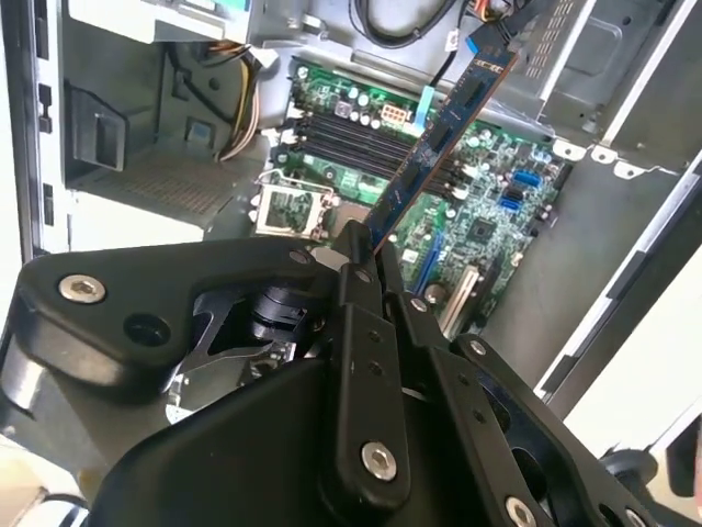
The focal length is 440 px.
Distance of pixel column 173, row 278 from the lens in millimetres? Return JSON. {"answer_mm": 83}
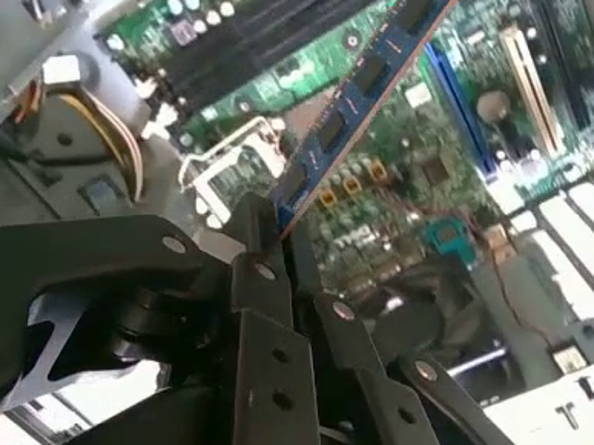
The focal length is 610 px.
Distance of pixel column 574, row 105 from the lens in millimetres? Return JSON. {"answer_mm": 388}
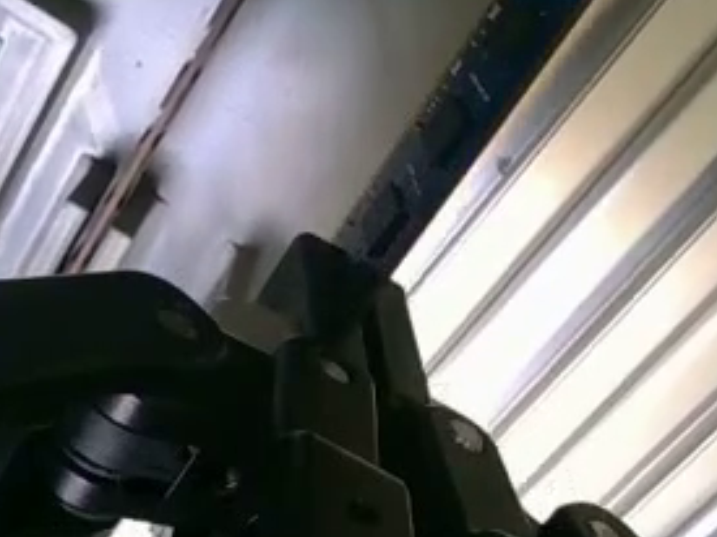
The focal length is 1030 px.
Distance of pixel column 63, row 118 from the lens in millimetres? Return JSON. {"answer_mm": 211}
